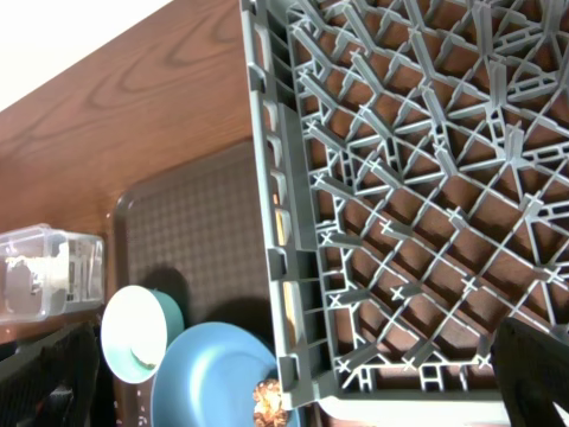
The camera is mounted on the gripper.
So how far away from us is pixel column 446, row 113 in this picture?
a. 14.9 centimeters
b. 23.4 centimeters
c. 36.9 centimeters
c. 36.9 centimeters
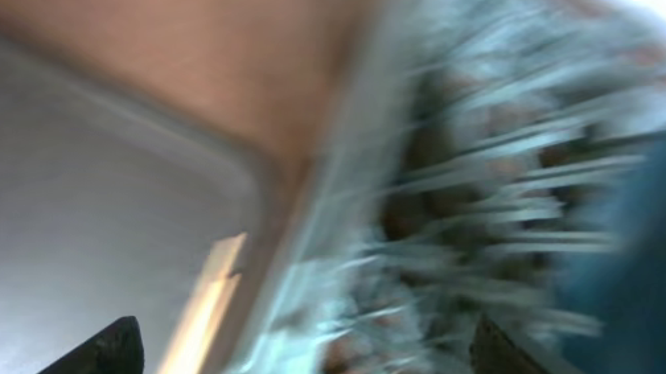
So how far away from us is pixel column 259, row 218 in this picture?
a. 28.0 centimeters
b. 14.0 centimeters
a. 28.0 centimeters
